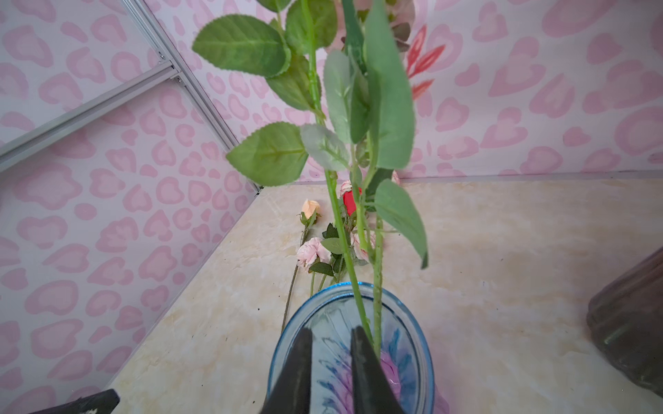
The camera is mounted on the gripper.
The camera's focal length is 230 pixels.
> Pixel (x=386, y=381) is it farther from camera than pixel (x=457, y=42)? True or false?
false
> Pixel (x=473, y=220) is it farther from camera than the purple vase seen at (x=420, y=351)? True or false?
true
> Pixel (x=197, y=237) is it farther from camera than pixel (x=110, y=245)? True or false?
true
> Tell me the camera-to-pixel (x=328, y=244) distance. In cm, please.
42.2
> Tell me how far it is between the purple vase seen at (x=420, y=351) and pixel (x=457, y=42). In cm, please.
42.9
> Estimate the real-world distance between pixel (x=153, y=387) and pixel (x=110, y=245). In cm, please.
31.7
